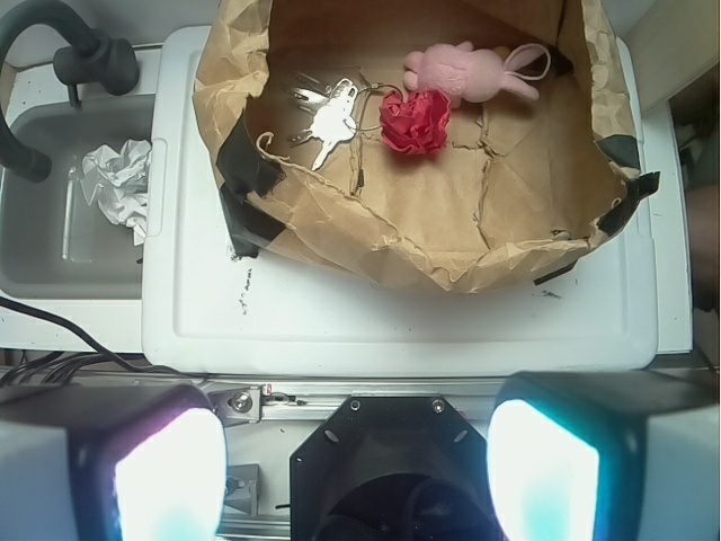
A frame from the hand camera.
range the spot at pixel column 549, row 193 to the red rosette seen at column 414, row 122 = 13 centimeters
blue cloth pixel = not in this picture
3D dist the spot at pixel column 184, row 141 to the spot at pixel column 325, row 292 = 17 centimeters
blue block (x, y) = not visible
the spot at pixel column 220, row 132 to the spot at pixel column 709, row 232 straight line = 53 centimeters
